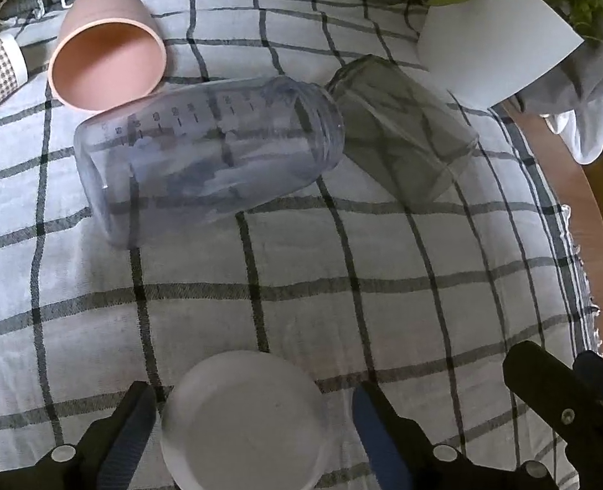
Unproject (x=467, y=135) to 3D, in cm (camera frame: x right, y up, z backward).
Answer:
(11.0, 7.5, -19.9)

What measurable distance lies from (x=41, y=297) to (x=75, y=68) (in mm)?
150

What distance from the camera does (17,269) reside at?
5.58 inches

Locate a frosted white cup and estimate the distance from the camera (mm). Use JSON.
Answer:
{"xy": [247, 432], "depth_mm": 97}

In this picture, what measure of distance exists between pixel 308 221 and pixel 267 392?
11.6cm

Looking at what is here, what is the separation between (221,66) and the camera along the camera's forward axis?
0.762 ft

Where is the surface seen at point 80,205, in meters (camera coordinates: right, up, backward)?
(-0.125, 0.027, -0.166)

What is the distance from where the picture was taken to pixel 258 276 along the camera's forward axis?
0.180m

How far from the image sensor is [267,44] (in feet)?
0.838

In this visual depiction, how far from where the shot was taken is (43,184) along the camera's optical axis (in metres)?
0.164

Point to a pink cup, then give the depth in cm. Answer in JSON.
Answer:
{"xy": [108, 56], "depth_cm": 19.0}

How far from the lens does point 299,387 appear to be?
0.107m

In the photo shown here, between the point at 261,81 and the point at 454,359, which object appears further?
the point at 454,359

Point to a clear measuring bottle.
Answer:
[208,155]

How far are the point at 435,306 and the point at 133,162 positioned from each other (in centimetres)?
18.9

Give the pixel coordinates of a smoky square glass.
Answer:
(407, 128)

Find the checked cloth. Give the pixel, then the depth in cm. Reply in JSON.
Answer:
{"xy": [36, 310], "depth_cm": 13.8}

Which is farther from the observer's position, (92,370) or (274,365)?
(92,370)

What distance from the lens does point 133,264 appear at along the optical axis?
0.163 meters

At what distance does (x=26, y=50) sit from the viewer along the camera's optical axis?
0.652 ft

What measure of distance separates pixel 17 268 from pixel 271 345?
0.151 m

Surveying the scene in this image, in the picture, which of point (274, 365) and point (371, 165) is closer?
point (274, 365)
